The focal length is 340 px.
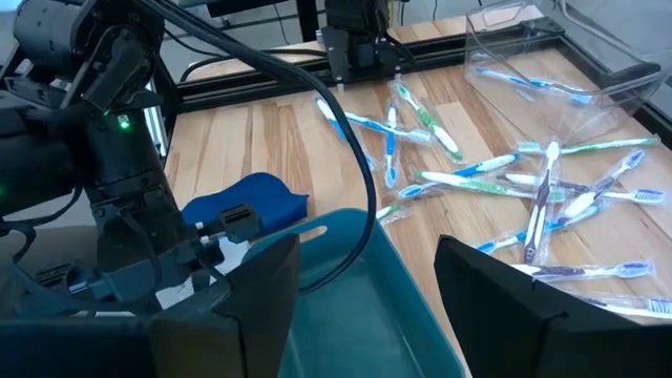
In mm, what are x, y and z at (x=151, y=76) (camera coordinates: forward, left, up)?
(247, 134, 83)

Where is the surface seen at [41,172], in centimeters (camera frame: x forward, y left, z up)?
(20.3, 17.7, 1.0)

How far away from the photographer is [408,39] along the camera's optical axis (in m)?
0.708

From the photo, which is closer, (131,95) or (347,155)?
(131,95)

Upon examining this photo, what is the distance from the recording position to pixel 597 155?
0.468 m

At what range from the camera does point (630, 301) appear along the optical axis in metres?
0.344

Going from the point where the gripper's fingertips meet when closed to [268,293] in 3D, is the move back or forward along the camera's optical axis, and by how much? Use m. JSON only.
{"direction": "back", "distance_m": 0.036}

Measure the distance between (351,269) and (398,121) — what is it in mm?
269

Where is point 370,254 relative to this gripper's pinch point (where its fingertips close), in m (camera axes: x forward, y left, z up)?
(0.272, -0.027, -0.054)

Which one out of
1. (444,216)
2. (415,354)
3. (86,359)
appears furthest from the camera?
(444,216)

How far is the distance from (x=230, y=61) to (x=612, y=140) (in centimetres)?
68.5

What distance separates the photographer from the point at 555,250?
38.8 centimetres

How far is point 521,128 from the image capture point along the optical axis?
515mm

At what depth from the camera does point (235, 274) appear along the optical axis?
0.247ft

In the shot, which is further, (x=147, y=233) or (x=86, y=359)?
(x=147, y=233)

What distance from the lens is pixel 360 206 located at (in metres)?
0.455

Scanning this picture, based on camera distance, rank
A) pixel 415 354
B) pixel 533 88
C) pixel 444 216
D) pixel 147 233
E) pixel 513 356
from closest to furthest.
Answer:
pixel 513 356, pixel 147 233, pixel 415 354, pixel 444 216, pixel 533 88

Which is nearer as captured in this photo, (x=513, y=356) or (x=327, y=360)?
(x=513, y=356)

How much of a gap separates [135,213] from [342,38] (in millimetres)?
492

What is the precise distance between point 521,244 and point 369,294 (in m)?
0.188

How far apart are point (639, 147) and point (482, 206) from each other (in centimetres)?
24.9

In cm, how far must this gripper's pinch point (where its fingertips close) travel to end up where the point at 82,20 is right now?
21.4

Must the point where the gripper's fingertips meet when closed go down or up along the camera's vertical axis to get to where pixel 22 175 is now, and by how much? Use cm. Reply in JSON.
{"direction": "up", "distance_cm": 2.7}

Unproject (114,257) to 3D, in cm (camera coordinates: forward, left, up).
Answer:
(21.6, 14.1, -4.3)

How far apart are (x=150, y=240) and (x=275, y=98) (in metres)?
0.451

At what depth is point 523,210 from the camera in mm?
425

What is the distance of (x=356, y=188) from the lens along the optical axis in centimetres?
47.6
